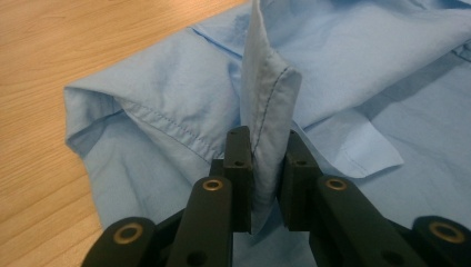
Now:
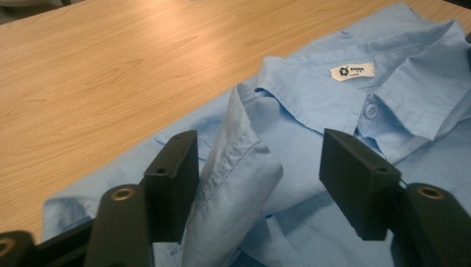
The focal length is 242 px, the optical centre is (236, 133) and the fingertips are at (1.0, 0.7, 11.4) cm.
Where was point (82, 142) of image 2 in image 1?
[108, 58]
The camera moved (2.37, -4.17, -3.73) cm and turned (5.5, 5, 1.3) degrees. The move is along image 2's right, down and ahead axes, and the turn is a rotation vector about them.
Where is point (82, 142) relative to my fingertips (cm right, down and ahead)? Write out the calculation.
Match in image 1: (108, 58)
Lens distortion: small
Without the rotation = (108, 58) rotated by (-5.5, -5, -1.3) degrees = (82, 83)
Shift in y = 83 - 142 = -59 px
Pixels from centre = 83 - 133 = -50 px
Depth = (focal length * move down - pixels from centre * move ahead) / shift = (242 * (-4.17) - (-50) * (-3.73)) / (-59) = (-1009.14 - 186.5) / (-59) = -1195.64 / (-59) = 20.3 cm
Right of the camera = (x - centre x) * depth / focal length = (82 - 236) * 20.3 / 242 = -12.9 cm
Down from the camera = (y - centre y) * depth / focal length = (142 - 133) * 20.3 / 242 = 0.8 cm
Offset = (right, down, depth) - fingertips = (-12.9, 0.8, 20.3) - (1.0, 0.7, 11.4) = (-13.9, 0.1, 8.9) cm
Between the fingers? no
